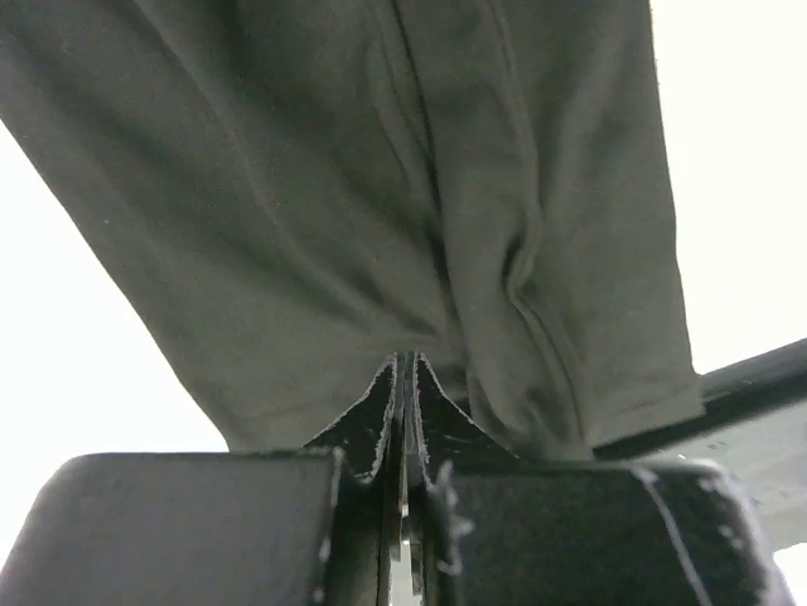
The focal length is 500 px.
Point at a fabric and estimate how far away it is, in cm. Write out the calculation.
Position in the image: (318, 188)
Endpoints: (80, 229), (673, 229)
Size in the image = 673 - 80 = 593 px
True size ≈ 20.8 cm
Depth = focal length * true size / size in the image = 500 * 20.8 / 593 = 17.5 cm
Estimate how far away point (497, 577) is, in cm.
2.9
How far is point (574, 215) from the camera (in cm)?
17.7
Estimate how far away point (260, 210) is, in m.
0.169
